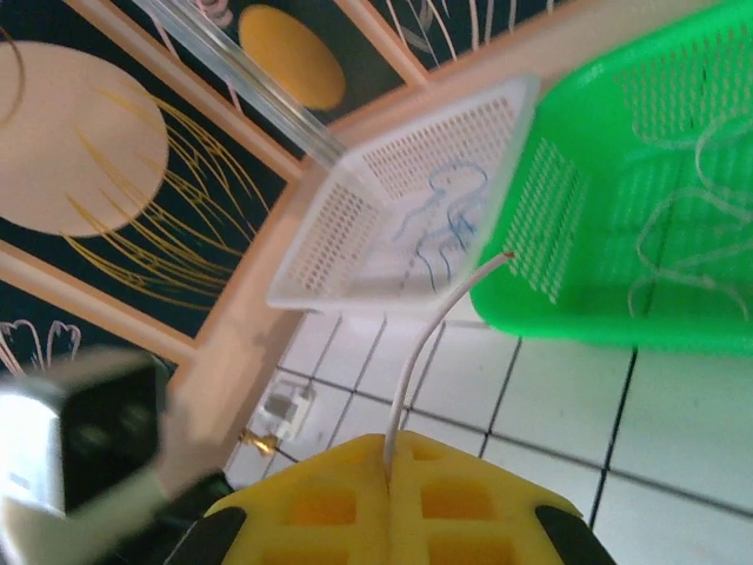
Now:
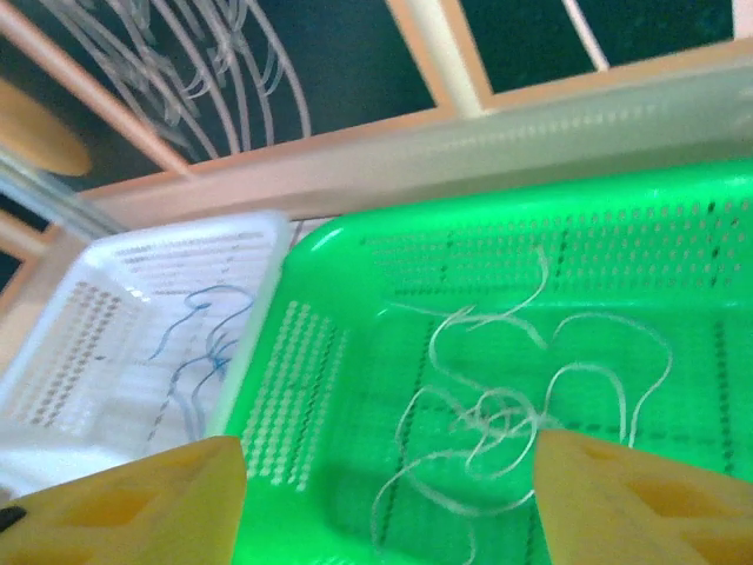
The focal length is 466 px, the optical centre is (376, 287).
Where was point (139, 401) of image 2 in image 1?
[383, 277]
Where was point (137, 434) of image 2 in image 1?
[383, 299]
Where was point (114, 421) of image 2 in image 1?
[362, 294]
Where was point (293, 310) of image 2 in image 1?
[543, 149]
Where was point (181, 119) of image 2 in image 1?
[434, 17]
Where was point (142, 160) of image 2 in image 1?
[388, 76]
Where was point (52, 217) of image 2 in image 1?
[307, 148]
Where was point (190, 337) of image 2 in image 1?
[425, 223]
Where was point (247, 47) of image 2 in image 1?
out of view
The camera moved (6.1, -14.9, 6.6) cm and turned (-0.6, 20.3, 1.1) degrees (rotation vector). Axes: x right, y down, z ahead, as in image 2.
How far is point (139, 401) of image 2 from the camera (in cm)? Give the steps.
Same point in image 1: (383, 277)
Lens distortion: small
Corrected for the turn = (383, 277) rotated by (0.6, -20.3, -1.1) degrees = (211, 273)
Disparity in y = 273 − 401 = -128 px
Pixels from centre = 273 − 287 = -14 px
Depth = (focal length × move down − pixels from centre × move ahead) / disparity = (466 × (-14.9) − (-14) × 6.6) / (-128) = (-6943.4 − (-92.4)) / (-128) = -6851 / (-128) = 53.5 cm
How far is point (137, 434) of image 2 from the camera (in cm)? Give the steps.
Same point in image 1: (383, 299)
Lens distortion: small
Corrected for the turn = (383, 299) rotated by (0.6, -20.3, -1.1) degrees = (212, 296)
Disparity in y = 296 − 434 = -138 px
Pixels from centre = 296 − 287 = 9 px
Depth = (focal length × move down − pixels from centre × move ahead) / disparity = (466 × (-14.9) − 9 × 6.6) / (-138) = (-6943.4 − 59.4) / (-138) = -7002.8 / (-138) = 50.7 cm
